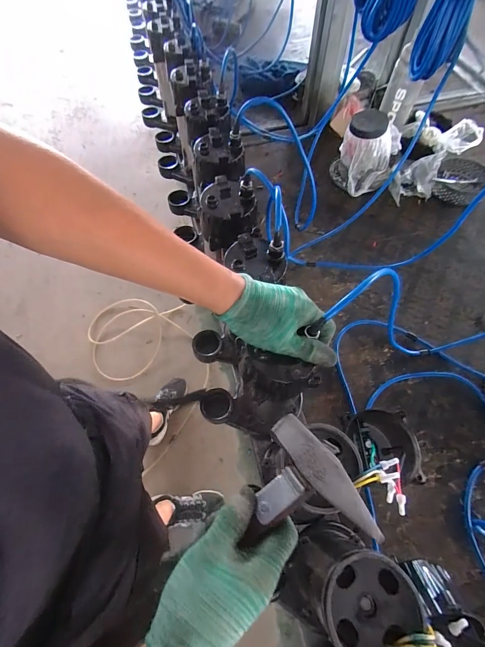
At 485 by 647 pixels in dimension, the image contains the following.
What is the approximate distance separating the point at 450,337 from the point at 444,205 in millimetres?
385

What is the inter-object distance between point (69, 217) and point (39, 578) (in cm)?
28.1

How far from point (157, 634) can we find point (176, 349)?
1.32m

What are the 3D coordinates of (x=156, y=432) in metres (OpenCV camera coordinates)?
(-0.339, 0.432, 1.225)

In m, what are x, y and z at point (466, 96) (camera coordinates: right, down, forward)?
(0.726, -0.738, 1.006)

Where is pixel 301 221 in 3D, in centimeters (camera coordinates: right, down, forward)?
(14.5, -25.2, 76.3)

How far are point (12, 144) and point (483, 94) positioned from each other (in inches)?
55.61

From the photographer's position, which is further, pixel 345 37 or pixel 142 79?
pixel 142 79

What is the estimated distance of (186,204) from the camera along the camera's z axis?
29.97 inches

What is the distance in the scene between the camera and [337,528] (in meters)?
0.45

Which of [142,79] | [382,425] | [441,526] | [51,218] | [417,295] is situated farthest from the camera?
[142,79]

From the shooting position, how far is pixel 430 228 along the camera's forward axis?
2.484 ft

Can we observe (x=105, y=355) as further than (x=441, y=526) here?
Yes

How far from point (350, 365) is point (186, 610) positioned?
1.516ft

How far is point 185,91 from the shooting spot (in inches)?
25.56

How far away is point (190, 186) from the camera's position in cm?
83.3

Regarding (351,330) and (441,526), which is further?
(351,330)

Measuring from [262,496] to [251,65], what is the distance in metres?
1.39

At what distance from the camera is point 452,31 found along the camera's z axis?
43.2 centimetres

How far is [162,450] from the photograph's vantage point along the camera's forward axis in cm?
130.4

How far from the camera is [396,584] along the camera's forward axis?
0.30m

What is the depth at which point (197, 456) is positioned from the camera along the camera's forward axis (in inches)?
51.23

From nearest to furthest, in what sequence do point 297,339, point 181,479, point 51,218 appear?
point 51,218
point 297,339
point 181,479
